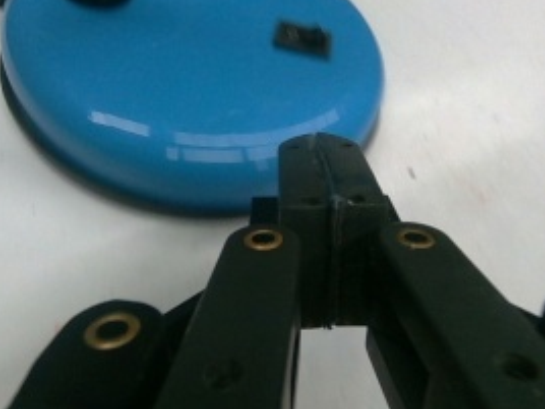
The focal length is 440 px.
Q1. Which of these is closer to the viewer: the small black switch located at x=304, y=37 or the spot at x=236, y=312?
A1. spot at x=236, y=312

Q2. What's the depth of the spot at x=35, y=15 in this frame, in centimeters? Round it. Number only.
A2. 15

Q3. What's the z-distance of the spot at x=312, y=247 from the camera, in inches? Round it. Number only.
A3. 3

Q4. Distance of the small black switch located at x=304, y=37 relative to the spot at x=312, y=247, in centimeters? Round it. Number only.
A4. 11

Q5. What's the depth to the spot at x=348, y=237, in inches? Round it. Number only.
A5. 3

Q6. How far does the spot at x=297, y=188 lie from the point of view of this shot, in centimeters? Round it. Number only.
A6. 9

